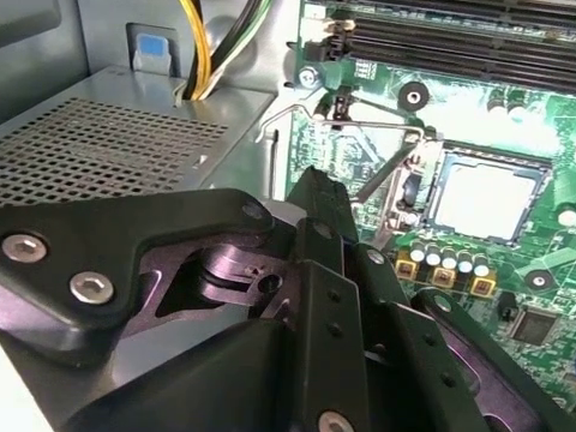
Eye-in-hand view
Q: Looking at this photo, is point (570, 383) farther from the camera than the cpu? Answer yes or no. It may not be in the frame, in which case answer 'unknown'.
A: Yes
